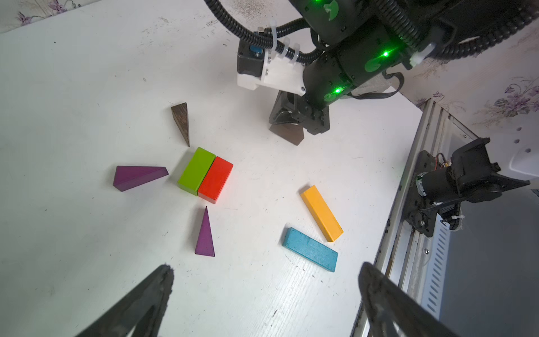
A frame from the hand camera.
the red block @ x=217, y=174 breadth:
3.0 cm
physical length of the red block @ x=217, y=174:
6.2 cm
